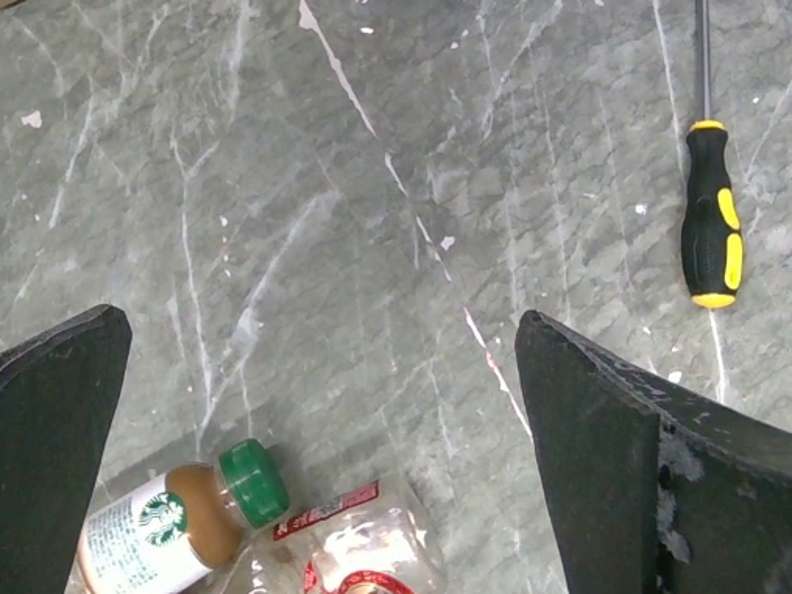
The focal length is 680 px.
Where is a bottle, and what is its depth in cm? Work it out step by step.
Position in the image: (162, 537)
Opposite edges: (153, 480), (208, 571)
Apparent size = sqrt((208 - 153)^2 + (571 - 480)^2) = 106 px
Real size ≈ 4.9 cm
Depth = focal length * real size / apparent size = 680 * 4.9 / 106 = 31.4 cm
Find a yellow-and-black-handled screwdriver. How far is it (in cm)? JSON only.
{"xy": [710, 233], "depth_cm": 35.0}
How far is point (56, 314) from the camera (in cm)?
38.1
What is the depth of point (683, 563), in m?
0.076
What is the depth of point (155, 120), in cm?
40.3
